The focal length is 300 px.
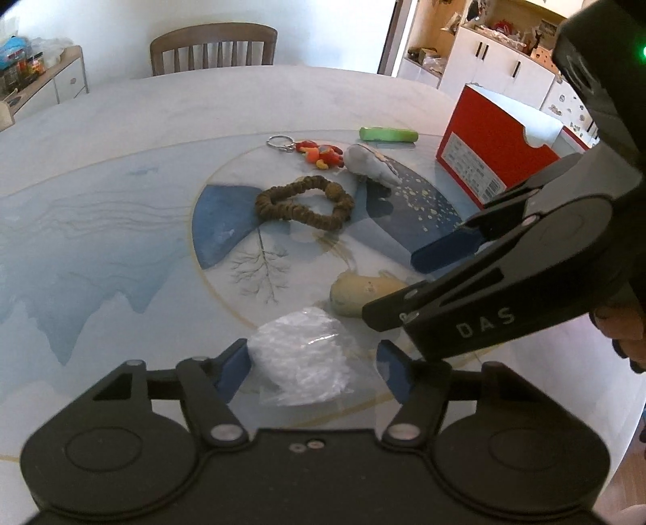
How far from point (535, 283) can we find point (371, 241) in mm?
159

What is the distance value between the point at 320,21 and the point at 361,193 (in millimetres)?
1073

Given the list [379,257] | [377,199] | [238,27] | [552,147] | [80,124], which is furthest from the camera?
[238,27]

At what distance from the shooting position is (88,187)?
208mm

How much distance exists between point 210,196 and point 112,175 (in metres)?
0.11

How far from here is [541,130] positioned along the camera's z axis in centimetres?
31.0

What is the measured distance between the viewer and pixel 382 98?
1.343ft

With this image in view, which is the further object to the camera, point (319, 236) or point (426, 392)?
point (319, 236)

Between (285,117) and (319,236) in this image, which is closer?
(319,236)

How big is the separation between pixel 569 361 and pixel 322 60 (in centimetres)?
125.1

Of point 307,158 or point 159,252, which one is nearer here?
point 159,252

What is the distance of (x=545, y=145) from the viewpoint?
0.586 ft

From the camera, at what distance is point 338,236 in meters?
0.21

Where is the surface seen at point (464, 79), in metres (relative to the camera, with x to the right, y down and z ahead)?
(1.102, -1.494, 1.705)

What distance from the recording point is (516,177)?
0.720 feet

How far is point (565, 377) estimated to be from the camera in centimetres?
17.7

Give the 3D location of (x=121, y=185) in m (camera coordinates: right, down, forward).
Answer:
(-0.170, -0.081, 0.214)

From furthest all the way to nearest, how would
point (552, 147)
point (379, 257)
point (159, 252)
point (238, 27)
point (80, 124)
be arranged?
point (238, 27) > point (552, 147) > point (80, 124) > point (379, 257) > point (159, 252)

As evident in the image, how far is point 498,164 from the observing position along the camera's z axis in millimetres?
236

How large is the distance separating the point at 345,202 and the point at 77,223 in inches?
8.60

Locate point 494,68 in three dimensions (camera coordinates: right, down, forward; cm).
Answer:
(121.6, -144.2, 142.6)

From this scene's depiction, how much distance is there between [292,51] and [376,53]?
37.0 cm

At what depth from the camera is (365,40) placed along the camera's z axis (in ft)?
3.11
